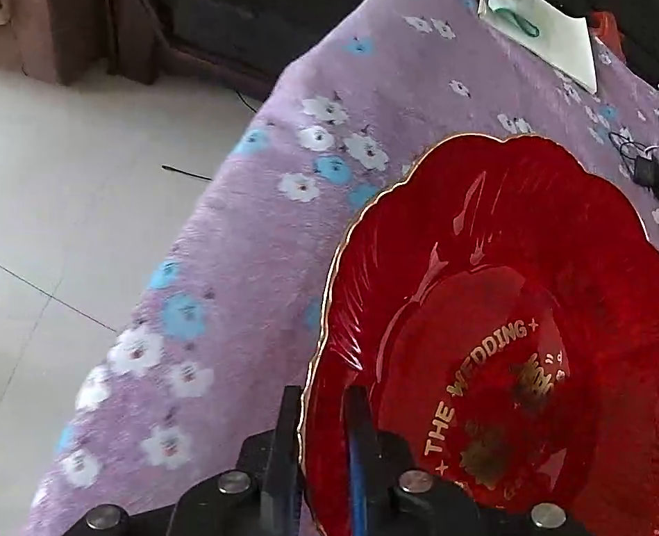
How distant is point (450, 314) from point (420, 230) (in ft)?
0.126

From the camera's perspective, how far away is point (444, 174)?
0.491 ft

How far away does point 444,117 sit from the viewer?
0.287 metres

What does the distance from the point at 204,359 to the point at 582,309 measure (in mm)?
182

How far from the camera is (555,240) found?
181mm

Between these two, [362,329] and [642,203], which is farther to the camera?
[642,203]

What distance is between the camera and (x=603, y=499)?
0.153 meters

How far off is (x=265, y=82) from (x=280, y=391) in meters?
1.020

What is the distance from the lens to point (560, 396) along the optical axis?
0.176 meters

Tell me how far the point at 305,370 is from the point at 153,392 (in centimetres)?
6.7

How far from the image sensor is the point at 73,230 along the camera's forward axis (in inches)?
36.45

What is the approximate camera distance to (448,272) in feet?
0.562

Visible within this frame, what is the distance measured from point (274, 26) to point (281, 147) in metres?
0.816

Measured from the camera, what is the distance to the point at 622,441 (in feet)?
0.541

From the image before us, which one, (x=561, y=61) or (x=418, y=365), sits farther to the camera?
(x=561, y=61)

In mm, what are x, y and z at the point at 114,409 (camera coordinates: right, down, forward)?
(-89, 58, 155)

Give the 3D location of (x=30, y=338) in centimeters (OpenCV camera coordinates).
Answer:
(-68.5, 15.5, 79.3)

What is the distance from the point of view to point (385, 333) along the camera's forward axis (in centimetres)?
15.1

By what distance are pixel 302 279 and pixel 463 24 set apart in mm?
342

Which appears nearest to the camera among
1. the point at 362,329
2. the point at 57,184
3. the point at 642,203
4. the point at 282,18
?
the point at 362,329

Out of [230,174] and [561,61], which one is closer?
[230,174]

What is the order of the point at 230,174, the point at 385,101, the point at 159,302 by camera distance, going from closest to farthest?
the point at 159,302 → the point at 230,174 → the point at 385,101

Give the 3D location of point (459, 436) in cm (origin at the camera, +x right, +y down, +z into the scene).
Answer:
(5.2, 6.6, 15.5)
